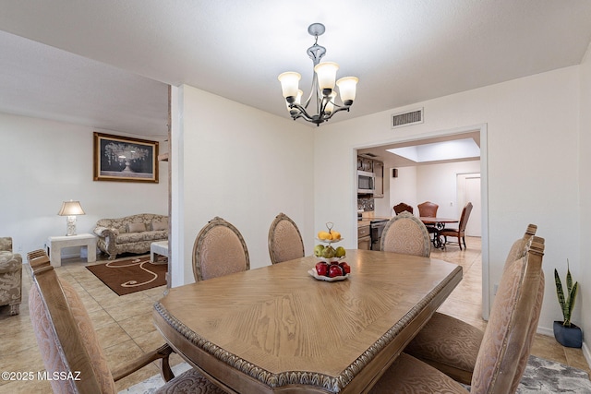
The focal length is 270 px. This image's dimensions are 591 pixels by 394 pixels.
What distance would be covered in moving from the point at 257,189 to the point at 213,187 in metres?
0.66

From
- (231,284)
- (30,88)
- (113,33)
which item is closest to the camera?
(231,284)

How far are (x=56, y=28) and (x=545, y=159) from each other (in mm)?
4039

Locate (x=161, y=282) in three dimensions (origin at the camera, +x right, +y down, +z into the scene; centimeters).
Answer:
(-195, 124, 388)

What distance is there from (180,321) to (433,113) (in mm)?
3271

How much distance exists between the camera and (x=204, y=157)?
2926 mm

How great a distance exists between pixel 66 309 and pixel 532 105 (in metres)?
3.52

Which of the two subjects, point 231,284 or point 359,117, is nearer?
point 231,284

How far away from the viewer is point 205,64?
91.4 inches

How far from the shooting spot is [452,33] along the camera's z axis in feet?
6.22

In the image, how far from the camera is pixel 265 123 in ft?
12.0

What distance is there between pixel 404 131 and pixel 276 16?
88.6 inches

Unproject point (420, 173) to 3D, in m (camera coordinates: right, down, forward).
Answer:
(4.32, -0.83, 9.23)

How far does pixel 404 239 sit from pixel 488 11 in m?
1.78

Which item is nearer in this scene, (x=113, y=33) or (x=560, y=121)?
(x=113, y=33)

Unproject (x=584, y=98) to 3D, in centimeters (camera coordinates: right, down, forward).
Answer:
(237, -81, 220)

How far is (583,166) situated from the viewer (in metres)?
2.20

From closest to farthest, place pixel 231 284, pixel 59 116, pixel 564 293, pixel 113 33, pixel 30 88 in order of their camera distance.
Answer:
pixel 231 284
pixel 113 33
pixel 564 293
pixel 30 88
pixel 59 116

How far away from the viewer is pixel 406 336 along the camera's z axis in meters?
1.04

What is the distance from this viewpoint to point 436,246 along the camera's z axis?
655cm

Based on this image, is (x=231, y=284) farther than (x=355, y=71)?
No

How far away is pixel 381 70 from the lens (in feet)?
8.00

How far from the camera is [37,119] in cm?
493
